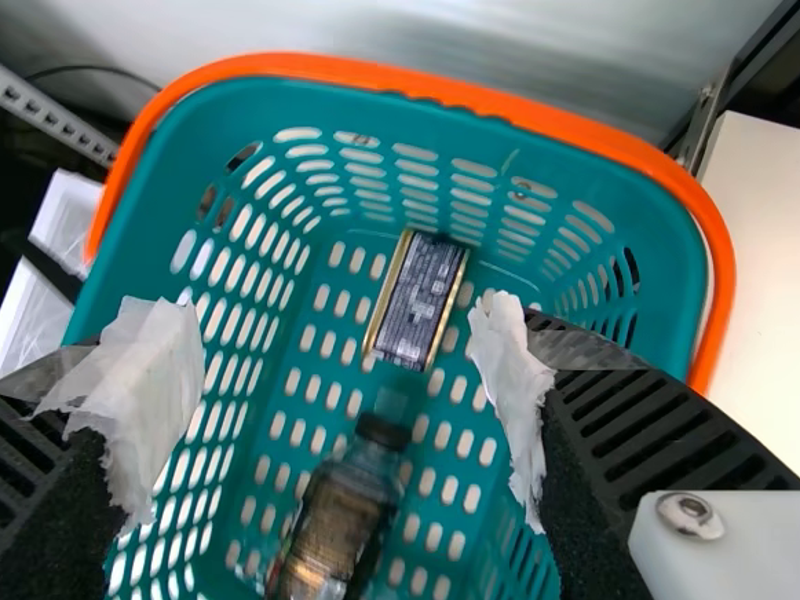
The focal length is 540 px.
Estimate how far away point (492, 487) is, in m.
0.412
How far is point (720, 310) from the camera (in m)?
0.209
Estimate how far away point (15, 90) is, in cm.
60.5
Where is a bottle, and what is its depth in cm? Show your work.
Position in the image: (324, 564)
Edge pixels: (294, 517), (377, 554)
Size in pixels = √((377 - 294)² + (554 - 517)²) = 91 px
Actual size ≈ 6.2 cm
Distance from the camera = focal length · actual size / size in pixels = 540 · 6.2 / 91 = 36.8 cm
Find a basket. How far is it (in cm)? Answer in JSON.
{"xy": [269, 179], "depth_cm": 33.9}
